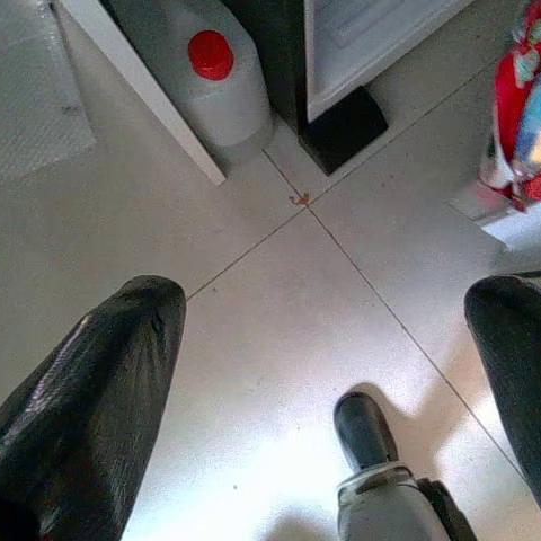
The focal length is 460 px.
> Find the true width of the red cap. Answer in meters. Reply in plain English.
Maybe 0.044 m.
> Give me the depth of the red cap. Answer in meters. Reply in plain English.
Estimated at 0.461 m.
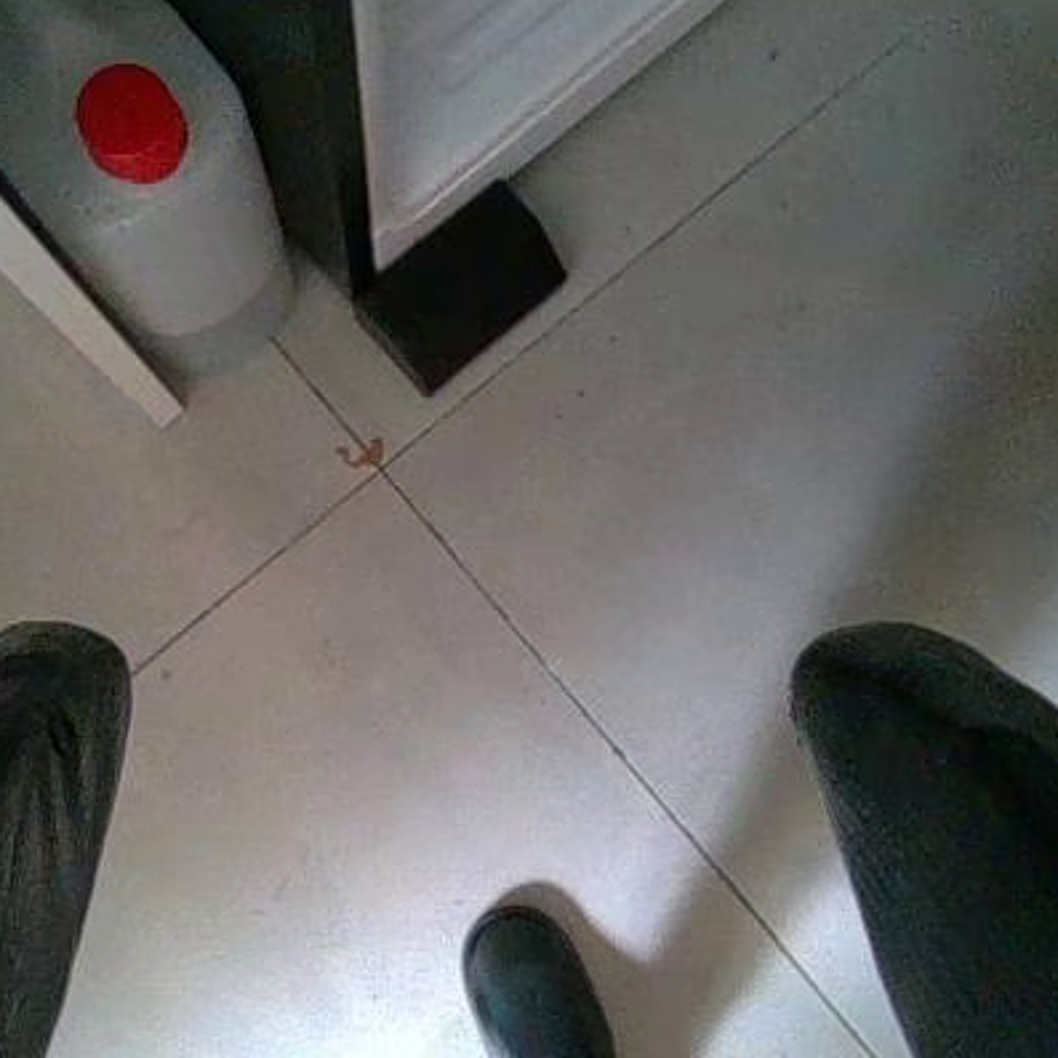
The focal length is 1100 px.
> Give me the depth of the red cap. Answer in meters. Reply in plain English.
Estimated at 0.449 m.
